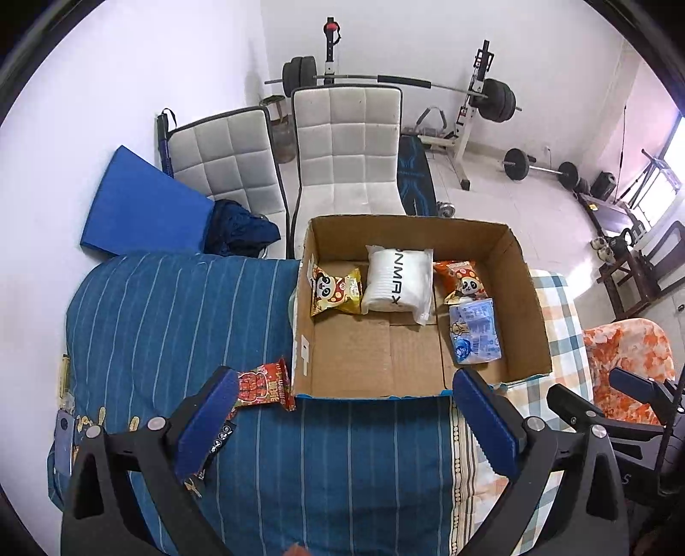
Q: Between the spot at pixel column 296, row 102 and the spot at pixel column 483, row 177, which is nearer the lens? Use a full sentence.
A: Between the spot at pixel column 483, row 177 and the spot at pixel column 296, row 102, the lens is nearest to the spot at pixel column 296, row 102.
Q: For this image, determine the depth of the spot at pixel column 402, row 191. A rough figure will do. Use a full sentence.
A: Measured from the camera, the spot at pixel column 402, row 191 is 139 centimeters away.
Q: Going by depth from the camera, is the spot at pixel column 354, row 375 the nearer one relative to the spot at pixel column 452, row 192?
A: Yes.
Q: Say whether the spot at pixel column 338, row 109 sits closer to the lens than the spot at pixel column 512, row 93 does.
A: Yes.
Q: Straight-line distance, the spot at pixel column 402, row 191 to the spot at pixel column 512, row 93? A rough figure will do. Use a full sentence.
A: The spot at pixel column 402, row 191 and the spot at pixel column 512, row 93 are 106 centimeters apart.
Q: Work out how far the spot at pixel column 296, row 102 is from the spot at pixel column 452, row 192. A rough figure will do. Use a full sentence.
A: The spot at pixel column 452, row 192 lies at a distance from the spot at pixel column 296, row 102 of about 127 centimeters.
